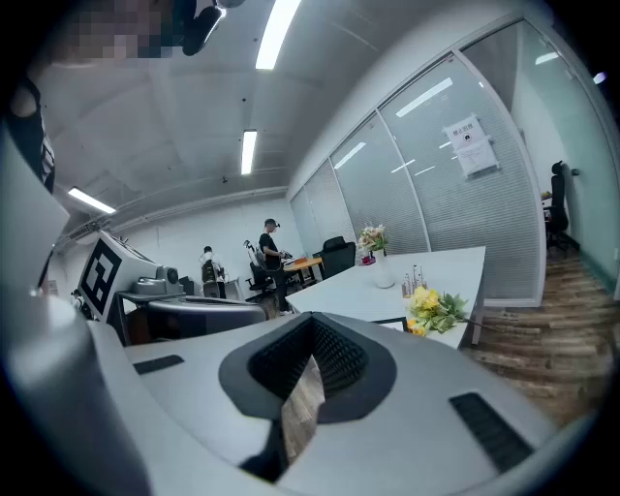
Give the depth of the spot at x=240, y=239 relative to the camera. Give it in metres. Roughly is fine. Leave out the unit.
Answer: 3.9
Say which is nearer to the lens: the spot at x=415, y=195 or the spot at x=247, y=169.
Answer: spot at x=415, y=195
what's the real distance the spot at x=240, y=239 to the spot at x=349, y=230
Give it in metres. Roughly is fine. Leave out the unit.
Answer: 3.1
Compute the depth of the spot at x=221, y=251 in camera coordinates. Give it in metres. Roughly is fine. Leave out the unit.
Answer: 3.7
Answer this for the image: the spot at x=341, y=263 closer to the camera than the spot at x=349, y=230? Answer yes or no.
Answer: yes
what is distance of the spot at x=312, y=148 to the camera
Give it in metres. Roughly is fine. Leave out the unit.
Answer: 2.7
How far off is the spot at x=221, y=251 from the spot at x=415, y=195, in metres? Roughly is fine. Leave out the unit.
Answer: 4.4
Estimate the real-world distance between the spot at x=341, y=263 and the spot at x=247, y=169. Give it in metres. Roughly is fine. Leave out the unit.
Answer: 2.7
